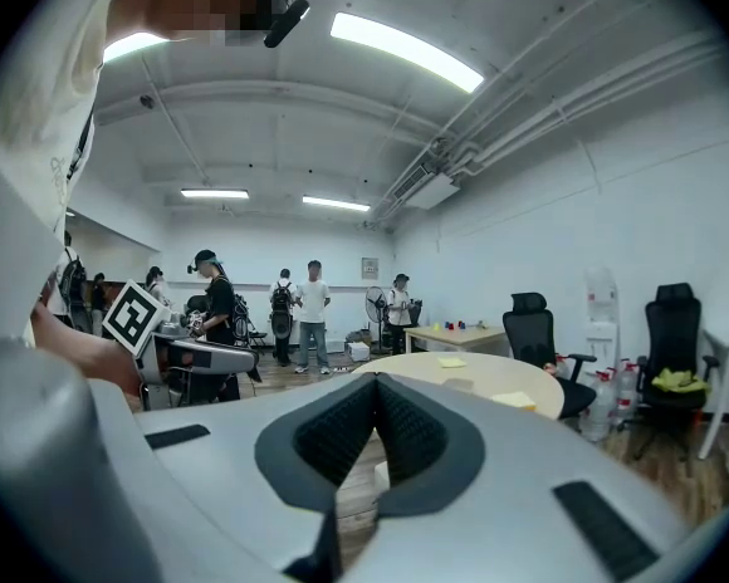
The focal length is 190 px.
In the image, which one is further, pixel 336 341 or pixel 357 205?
pixel 336 341

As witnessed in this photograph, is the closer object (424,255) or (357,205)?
(357,205)

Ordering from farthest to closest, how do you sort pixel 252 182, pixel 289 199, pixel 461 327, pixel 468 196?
pixel 289 199 → pixel 252 182 → pixel 468 196 → pixel 461 327

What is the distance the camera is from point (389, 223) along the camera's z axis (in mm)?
4603

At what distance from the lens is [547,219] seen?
1.460m

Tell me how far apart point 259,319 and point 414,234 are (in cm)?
394.6

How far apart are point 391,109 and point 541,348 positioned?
2.917m

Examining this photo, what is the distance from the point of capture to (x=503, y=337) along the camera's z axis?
1661 mm

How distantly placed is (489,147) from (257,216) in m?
4.565

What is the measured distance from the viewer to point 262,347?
3866mm

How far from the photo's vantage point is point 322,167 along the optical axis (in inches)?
114.66

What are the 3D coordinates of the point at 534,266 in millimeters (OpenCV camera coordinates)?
(1895, -258, 1658)

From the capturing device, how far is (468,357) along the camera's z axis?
1.084 metres

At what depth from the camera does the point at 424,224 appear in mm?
3691

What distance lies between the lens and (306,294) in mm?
2863

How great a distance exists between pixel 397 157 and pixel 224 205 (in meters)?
3.426

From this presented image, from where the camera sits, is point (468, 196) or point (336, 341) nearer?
point (468, 196)

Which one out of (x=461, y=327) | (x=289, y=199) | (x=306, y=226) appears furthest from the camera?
(x=306, y=226)

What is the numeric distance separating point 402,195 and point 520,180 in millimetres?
1782

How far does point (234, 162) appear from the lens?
2494 mm

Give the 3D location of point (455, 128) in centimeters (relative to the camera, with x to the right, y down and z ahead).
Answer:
(124.0, -225.1, 194.5)

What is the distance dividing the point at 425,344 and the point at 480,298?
5.471ft

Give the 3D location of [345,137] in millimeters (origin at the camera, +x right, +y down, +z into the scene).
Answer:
(-309, -2235, 2288)
